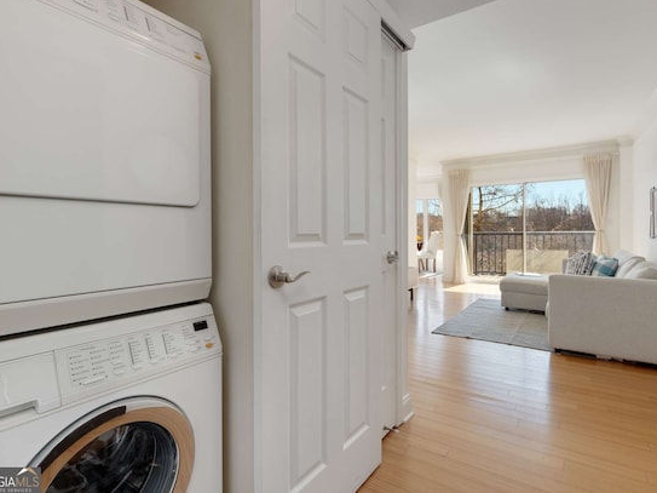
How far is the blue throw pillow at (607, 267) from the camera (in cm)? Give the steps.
Edge pixels: (593, 265), (619, 265)
True size ≈ 28.1 cm
Apparent size = 619 - 593 = 26 px
Focal length ≈ 370 px
Depth = focal length * true size / apparent size = 370 * 28.1 / 26 = 399.9 cm
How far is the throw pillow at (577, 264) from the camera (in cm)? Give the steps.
Edge pixels: (565, 263), (594, 263)
True size ≈ 35.7 cm
Apparent size = 594 - 565 = 29 px
Depth = focal length * true size / apparent size = 370 * 35.7 / 29 = 455.5 cm
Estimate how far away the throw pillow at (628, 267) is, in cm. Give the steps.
Edge pixels: (616, 277), (643, 257)
True size ≈ 34.2 cm
Apparent size = sqrt((643 - 616)^2 + (277 - 257)^2) = 34 px
Depth = focal length * true size / apparent size = 370 * 34.2 / 34 = 372.2 cm
